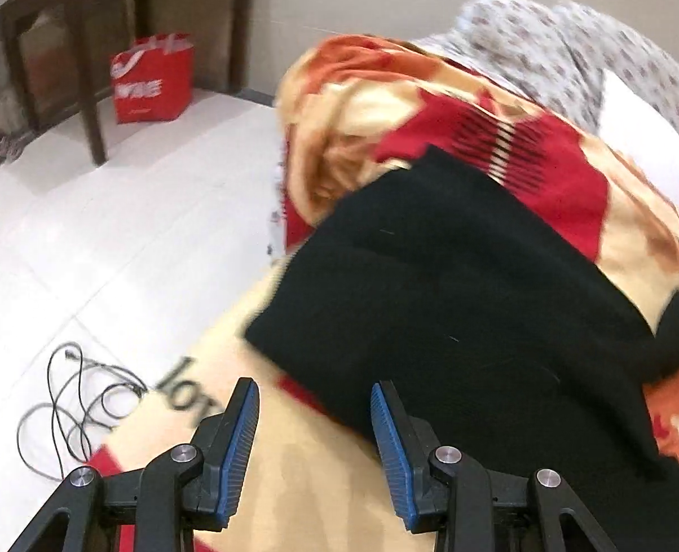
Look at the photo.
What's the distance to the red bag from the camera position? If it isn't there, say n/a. 110.9 cm.
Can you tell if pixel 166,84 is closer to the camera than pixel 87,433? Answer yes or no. No.
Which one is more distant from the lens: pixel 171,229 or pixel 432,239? Pixel 171,229.
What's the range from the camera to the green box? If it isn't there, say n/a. n/a
